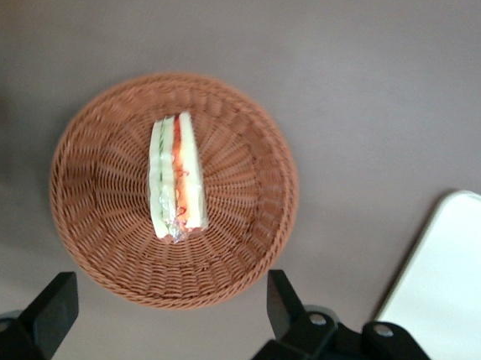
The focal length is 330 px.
Can you estimate how wide the basket at x=104, y=206 actually is? Use m. No need to be exact. Answer: about 0.29 metres
Point to a sandwich, then give the depth in m. Answer: x=177, y=176, 0.35 metres
